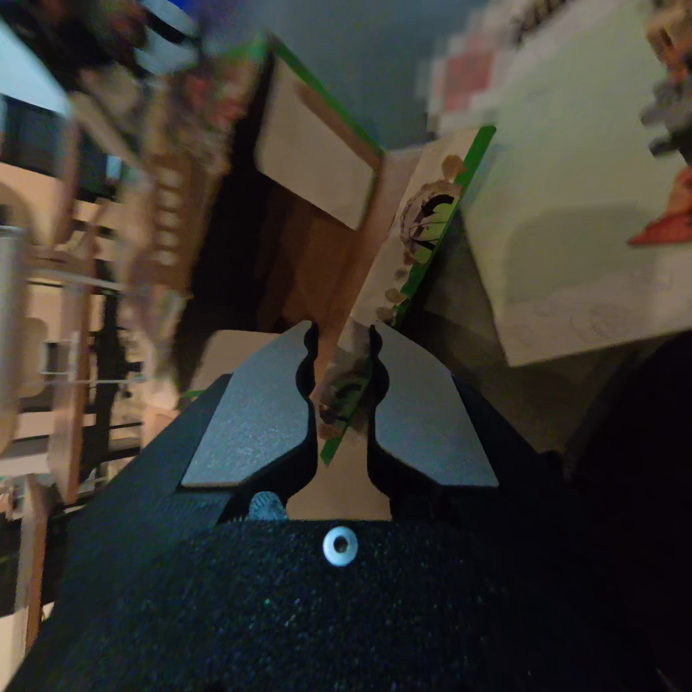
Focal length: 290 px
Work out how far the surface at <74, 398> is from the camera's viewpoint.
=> ~1252 millimetres
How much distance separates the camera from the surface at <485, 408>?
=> ~83 millimetres
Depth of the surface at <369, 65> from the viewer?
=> ~210 millimetres
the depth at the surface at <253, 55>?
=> ~132 millimetres
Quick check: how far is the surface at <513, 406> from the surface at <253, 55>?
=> ~201 millimetres
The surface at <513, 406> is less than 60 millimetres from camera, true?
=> no
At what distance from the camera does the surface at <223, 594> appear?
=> ~43 millimetres
